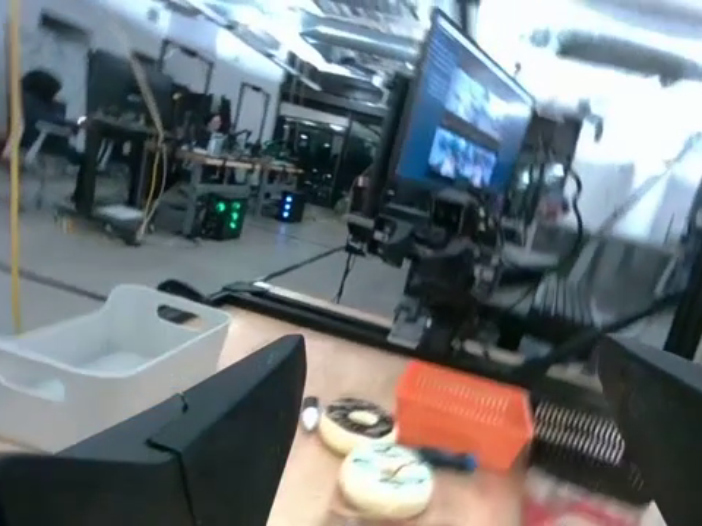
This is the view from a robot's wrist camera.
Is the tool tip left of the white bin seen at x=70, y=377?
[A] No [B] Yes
[A] No
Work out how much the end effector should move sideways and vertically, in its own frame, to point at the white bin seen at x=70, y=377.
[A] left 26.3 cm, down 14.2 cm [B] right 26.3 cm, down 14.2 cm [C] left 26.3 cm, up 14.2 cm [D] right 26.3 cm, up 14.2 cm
[A] left 26.3 cm, down 14.2 cm
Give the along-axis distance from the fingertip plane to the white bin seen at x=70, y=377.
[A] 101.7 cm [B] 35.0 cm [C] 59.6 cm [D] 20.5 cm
[D] 20.5 cm
